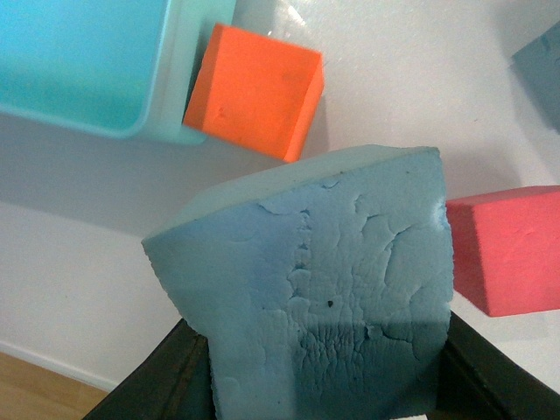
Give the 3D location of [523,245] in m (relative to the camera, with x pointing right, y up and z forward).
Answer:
(0.123, -0.015, 0.174)

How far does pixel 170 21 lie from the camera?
15.0 centimetres

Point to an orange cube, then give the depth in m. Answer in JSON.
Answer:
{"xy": [255, 92], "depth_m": 0.190}

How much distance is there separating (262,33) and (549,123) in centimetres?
20.3

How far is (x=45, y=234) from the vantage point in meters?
0.280

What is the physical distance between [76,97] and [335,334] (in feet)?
0.920

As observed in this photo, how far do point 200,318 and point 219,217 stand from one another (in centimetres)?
2.2

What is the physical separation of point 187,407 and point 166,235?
32mm

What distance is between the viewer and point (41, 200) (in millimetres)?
279

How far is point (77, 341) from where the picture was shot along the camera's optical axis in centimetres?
28.1

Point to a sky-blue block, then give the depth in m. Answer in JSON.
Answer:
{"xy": [332, 255], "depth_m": 0.073}

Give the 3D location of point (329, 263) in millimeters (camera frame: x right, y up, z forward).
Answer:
(10, -10, 73)

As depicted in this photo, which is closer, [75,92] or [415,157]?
[415,157]

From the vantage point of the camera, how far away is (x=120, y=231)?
0.890ft

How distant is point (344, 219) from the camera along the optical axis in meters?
0.072

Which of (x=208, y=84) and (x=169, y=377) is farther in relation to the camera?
(x=208, y=84)

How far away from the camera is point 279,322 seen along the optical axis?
0.074 meters

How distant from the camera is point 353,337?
74 mm
